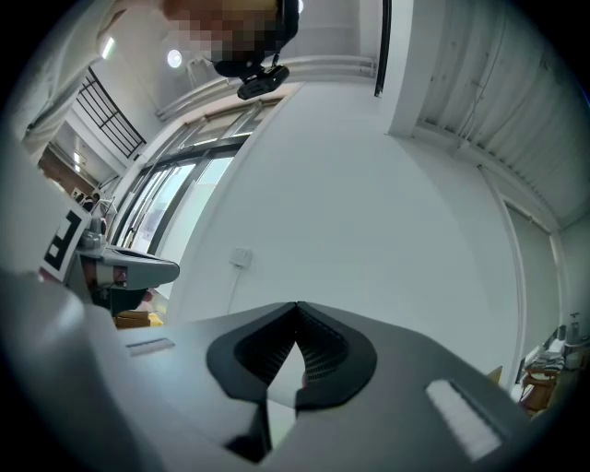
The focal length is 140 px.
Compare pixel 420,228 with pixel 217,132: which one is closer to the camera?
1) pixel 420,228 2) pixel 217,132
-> 1
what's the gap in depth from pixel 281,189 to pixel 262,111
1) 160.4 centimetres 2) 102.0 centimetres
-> 1
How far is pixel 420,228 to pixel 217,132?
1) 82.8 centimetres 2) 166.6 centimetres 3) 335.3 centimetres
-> 3
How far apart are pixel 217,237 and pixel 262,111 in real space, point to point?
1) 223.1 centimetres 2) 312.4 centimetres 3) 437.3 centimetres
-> 2
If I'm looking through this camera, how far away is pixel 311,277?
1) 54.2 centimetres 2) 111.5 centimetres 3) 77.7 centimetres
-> 1
